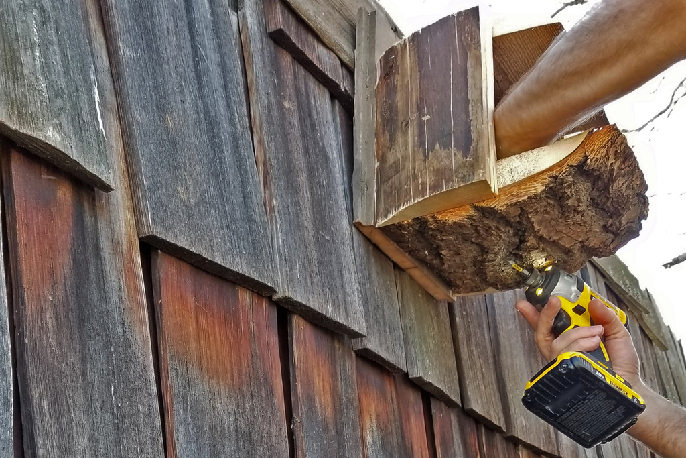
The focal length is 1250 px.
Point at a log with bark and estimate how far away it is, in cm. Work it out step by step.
Position in the image: (535, 220)
Endpoints: (420, 261), (644, 179)
Span in pixels = sqrt((644 - 420)**2 + (261 - 179)**2) = 239 px
Actual span ~ 25.4 cm
Distance = focal length * actual span / span in pixels = 1250 * 25.4 / 239 = 132.8 cm
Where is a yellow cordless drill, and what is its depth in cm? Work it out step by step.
Position in the image: (577, 373)
Endpoints: (548, 266), (599, 442)
Span in pixels = sqrt((599 - 548)**2 + (442 - 266)**2) = 183 px
Actual span ~ 19.6 cm
Distance = focal length * actual span / span in pixels = 1250 * 19.6 / 183 = 133.9 cm
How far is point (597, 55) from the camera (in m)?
1.163
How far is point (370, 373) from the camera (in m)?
1.285
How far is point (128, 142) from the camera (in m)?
1.003
